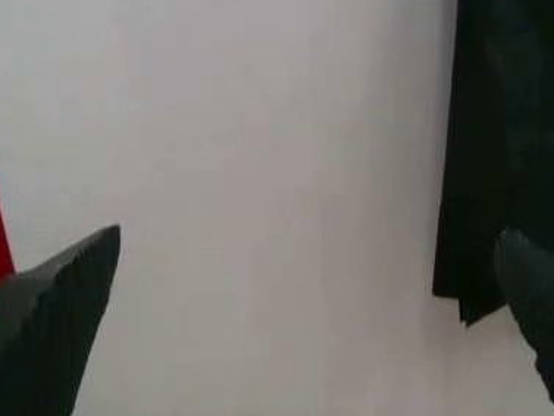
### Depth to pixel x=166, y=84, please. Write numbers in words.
forty-six centimetres

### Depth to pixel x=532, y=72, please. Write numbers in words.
forty centimetres

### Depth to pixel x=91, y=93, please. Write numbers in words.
forty-seven centimetres

